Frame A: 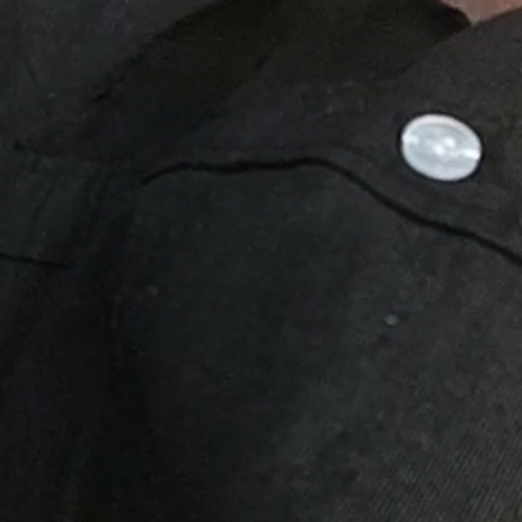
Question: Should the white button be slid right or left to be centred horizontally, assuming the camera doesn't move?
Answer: left

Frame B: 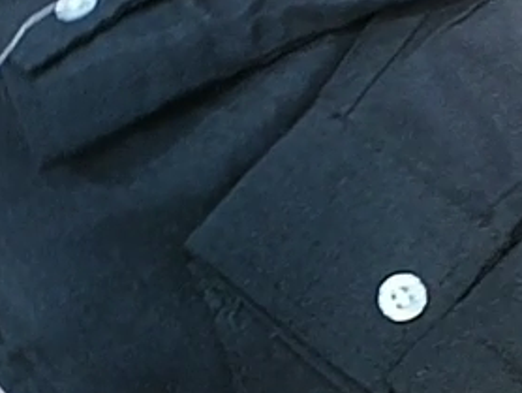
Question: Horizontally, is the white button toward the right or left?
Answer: right

